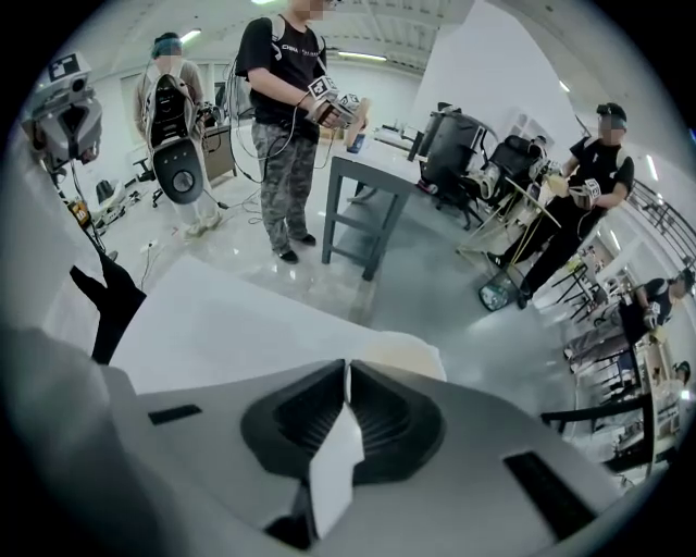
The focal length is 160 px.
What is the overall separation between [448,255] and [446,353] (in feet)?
2.594

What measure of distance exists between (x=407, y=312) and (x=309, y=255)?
86.2cm

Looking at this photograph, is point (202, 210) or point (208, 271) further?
point (202, 210)

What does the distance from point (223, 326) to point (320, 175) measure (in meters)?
2.583

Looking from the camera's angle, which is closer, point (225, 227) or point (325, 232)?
point (325, 232)

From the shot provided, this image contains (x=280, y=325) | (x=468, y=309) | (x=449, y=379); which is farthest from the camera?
(x=468, y=309)

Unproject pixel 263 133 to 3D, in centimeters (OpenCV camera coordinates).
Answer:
(-41.0, -68.4, 58.3)

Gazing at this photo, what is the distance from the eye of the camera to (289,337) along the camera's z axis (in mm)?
217

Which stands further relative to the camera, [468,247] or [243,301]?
[468,247]

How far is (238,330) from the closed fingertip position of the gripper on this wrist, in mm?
184

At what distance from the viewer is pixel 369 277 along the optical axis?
1.235 metres

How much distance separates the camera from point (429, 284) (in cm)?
96.7

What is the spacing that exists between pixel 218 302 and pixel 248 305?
0.053m

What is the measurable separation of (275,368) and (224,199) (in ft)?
7.006

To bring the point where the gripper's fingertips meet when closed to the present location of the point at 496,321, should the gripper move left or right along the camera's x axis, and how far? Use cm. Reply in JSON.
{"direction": "right", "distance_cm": 100.4}

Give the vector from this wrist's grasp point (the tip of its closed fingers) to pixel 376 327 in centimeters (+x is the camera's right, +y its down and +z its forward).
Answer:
(13.7, 19.3, 65.0)

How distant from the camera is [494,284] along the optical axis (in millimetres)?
861

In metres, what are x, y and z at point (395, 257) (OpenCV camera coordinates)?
(0.302, -0.126, 1.057)

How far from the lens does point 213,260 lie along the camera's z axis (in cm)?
107.2

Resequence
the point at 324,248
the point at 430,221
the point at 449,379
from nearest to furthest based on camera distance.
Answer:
the point at 449,379
the point at 324,248
the point at 430,221

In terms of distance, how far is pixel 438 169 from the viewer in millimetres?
1680

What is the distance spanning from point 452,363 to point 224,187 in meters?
2.808

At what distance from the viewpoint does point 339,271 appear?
126.0 centimetres

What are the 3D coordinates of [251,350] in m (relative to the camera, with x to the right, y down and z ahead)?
(-0.135, 0.103, 0.196)

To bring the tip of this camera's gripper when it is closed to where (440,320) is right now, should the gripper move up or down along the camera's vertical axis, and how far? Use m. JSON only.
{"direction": "down", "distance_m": 0.191}

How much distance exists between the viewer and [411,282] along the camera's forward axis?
95.6 centimetres

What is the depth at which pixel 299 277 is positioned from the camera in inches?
45.30
